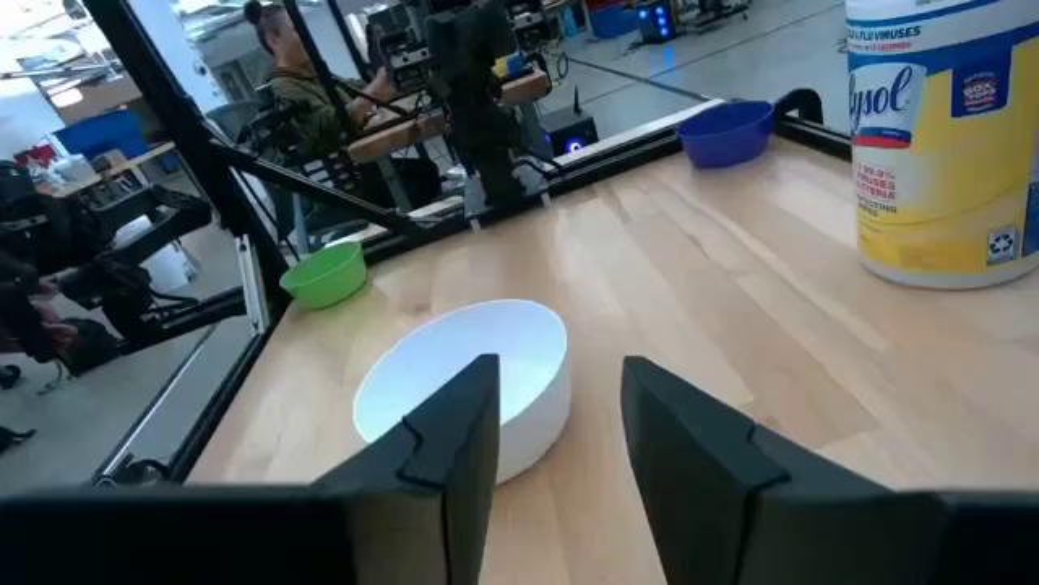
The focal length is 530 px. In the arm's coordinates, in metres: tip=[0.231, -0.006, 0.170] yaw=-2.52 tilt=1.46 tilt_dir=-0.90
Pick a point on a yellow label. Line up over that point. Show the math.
Yellow label: at (942, 137)
Spot straight below the gripper: below the picture
Error right in the picture ≈ 0.226 m
Error up in the picture ≈ 0.226 m
Picture right, in the arm's axes = (cos(yaw), sin(yaw)) = (cos(-2.52), sin(-2.52)) = (-0.813, -0.582)
Picture up, in the arm's axes = (-sin(yaw), cos(yaw)) = (0.582, -0.813)
Move = error right · picture right + error up · picture up = 0.226 · (-0.813, -0.582) + 0.226 · (0.582, -0.813) = (-0.052, -0.315) m
Target = tip + move = (0.231, -0.006) + (-0.052, -0.315) = (0.179, -0.321) m
Length of the move = √((-0.052)² + (-0.315)²) = 0.319 m
Lined up before moving (within 0.02 m)? 0.319 ≥ 0.02, so no
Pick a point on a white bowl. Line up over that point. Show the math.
White bowl: at (523, 371)
Spot straight below the gripper: below the picture
Error right in the picture ≈ -0.065 m
Error up in the picture ≈ 0.244 m
Picture right, in the arm's axes = (cos(yaw), sin(yaw)) = (cos(-2.52), sin(-2.52)) = (-0.813, -0.582)
Picture up, in the arm's axes = (-sin(yaw), cos(yaw)) = (0.582, -0.813)
Move = error right · picture right + error up · picture up = -0.065 · (-0.813, -0.582) + 0.244 · (0.582, -0.813) = (0.195, -0.161) m
Target = tip + move = (0.231, -0.006) + (0.195, -0.161) = (0.426, -0.167) m
Length of the move = √(0.195² + (-0.161)²) = 0.253 m
Lined up before moving (within 0.02 m)? 0.253 ≥ 0.02, so no
